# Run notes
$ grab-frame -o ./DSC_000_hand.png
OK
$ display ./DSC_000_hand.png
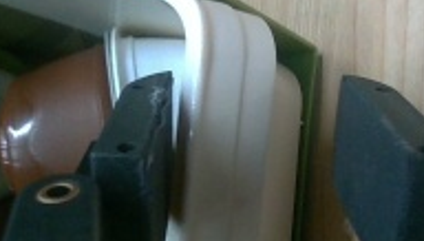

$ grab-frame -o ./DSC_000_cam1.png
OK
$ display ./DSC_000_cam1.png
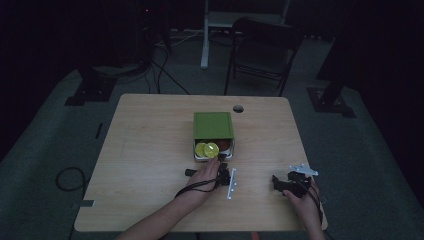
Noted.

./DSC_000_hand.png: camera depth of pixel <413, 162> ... 7.0 cm
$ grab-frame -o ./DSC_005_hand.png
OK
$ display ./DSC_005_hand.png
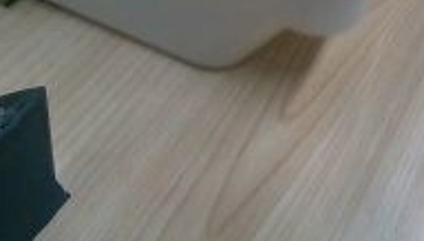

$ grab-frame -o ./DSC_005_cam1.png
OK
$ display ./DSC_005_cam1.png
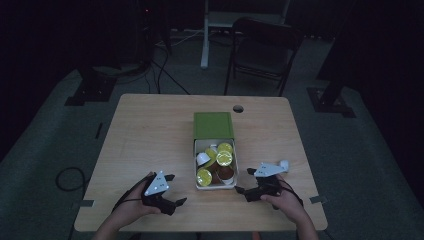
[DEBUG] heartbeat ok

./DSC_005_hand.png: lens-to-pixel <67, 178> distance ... 15.7 cm
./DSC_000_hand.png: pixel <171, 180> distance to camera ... 8.7 cm
